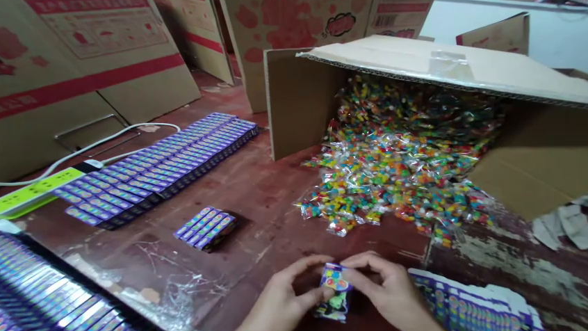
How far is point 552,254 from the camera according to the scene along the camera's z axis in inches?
15.21

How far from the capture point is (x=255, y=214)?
500mm

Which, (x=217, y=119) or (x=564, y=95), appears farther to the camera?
(x=217, y=119)

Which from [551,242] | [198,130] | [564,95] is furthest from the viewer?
[198,130]

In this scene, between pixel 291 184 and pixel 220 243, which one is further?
pixel 291 184

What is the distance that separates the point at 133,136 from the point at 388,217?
0.80 metres

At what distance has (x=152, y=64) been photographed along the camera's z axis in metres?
0.72

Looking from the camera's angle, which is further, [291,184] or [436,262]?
[291,184]

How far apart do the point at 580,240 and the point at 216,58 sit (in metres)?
1.35

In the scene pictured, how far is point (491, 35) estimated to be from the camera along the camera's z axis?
1635mm

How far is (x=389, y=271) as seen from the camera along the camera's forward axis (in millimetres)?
283

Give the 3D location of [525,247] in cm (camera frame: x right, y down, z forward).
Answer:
(49.1, 23.2, 40.1)

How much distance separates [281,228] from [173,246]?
0.20 metres

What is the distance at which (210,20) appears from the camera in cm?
78.2

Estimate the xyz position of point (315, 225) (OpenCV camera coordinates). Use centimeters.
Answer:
(5.0, 17.0, 46.7)

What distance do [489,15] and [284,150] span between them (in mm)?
2687

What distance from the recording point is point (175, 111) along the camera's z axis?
83.9 centimetres

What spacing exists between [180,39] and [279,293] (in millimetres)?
1353

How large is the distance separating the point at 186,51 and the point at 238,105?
1.888 feet

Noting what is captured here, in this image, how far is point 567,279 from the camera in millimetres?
351

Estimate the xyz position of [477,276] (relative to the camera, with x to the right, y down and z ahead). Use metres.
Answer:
(0.343, 0.278, 0.369)

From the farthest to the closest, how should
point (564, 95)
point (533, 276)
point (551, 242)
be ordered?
point (551, 242) → point (533, 276) → point (564, 95)

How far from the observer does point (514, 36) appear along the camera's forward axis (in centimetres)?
145.7
